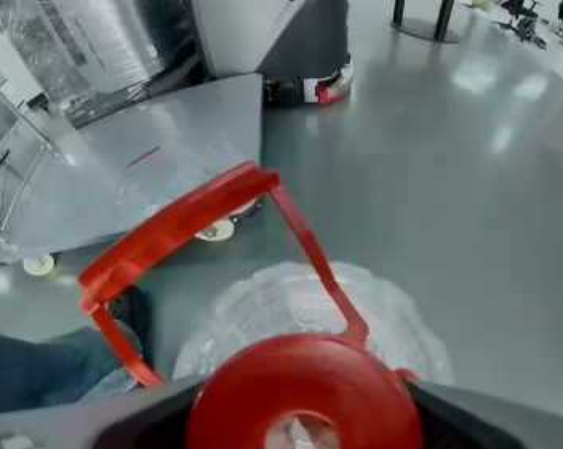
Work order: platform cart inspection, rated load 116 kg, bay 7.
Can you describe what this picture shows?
It shows a close view from above of a clear plastic container with a red cap and handle, over a shiny grey floor with a platform cart, a grey and white machine and part of a person's leg nearby.
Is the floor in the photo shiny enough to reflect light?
Yes, bright reflections can be seen on the floor.
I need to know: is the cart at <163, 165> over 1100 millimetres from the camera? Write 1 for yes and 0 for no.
0
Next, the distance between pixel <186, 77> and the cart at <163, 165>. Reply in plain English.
roughly 612 millimetres
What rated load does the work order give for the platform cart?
The work order gives a rated load of 116 kg.
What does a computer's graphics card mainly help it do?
Draw images on the screen
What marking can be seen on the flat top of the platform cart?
A short red streak
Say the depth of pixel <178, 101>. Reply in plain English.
Its depth is about 855 millimetres.
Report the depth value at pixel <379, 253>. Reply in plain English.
Close to 632 millimetres.
